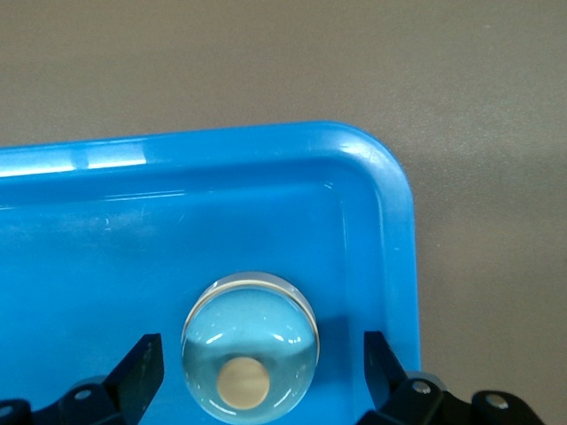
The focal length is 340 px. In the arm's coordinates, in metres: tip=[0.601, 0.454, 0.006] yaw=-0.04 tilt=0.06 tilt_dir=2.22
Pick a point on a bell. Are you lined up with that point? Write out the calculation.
Bell: at (250, 346)
Where the gripper would land: (262, 338)
Gap right in the image ≈ -0.001 m
Gap up in the image ≈ 0.010 m, after correcting for the viewing angle (in raw pixels, the point is below the landing spot)
Image right, in the arm's axes = (cos(yaw), sin(yaw)) = (cos(-0.04), sin(-0.04)) = (0.999, -0.040)
Image up, in the arm's axes = (-sin(yaw), cos(yaw)) = (0.040, 0.999)
Move = gap right × image right + gap up × image up = -0.001 × (0.999, -0.040) + 0.010 × (0.040, 0.999) = (-0.001, 0.010) m
Goal = tip + move = (0.601, 0.454) + (-0.001, 0.010) = (0.600, 0.464) m
Distance to move = √((-0.001)² + 0.010²) = 0.010 m
Lined up (within 0.02 m)? 0.010 < 0.02, so yes
